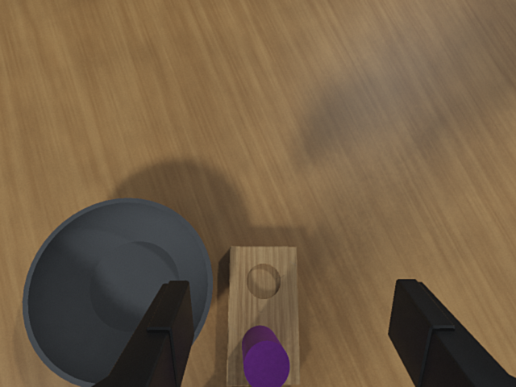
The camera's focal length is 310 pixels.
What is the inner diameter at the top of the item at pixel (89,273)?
9 centimetres.
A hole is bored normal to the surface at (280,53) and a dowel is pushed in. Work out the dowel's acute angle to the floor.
90 deg.
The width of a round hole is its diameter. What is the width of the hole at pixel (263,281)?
2 centimetres.
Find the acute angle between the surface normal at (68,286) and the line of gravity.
37 deg.
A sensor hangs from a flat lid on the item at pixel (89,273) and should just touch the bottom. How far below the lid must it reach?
2 centimetres.
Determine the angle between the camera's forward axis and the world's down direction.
15 deg.
